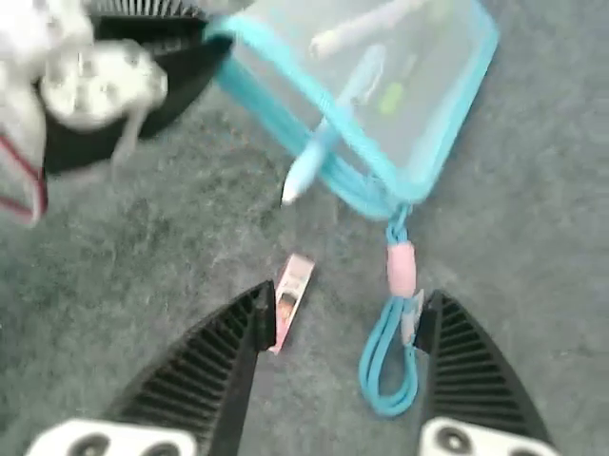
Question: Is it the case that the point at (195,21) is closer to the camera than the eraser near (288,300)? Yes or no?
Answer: Yes.

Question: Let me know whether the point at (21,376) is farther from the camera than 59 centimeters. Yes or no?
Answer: No.

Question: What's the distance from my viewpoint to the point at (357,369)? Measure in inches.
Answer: 10.7 inches.

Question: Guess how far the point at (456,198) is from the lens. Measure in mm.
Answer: 301 millimeters.

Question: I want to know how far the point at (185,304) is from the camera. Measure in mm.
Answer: 263 millimeters.

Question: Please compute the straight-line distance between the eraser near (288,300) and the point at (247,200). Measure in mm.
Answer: 69 millimeters.

